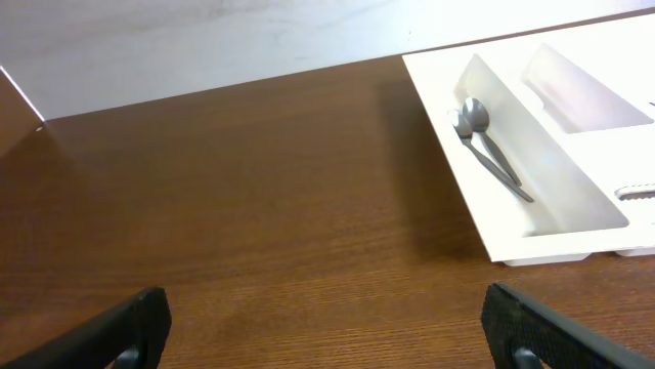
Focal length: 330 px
Between the surface at (273, 308) and the surface at (415, 96), the one that comes first in depth is the surface at (273, 308).
The z-distance from the camera to the surface at (232, 173) is 400 millimetres.
Between the surface at (352, 138) and the surface at (183, 268), the one closer to the camera is the surface at (183, 268).
In terms of distance to the camera, between the surface at (611, 95) and the surface at (87, 233) the larger belongs to the surface at (87, 233).
